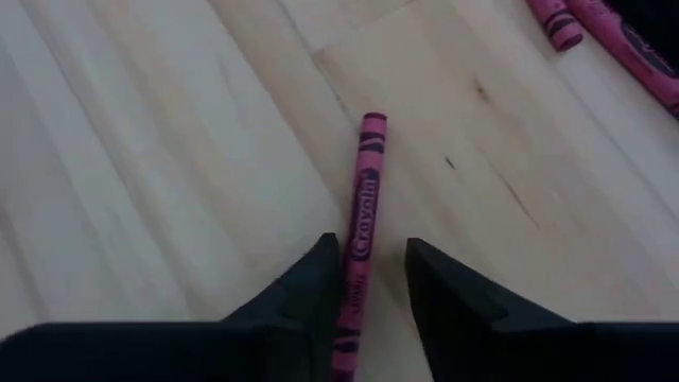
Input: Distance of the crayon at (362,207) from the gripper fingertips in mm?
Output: approximately 15 millimeters
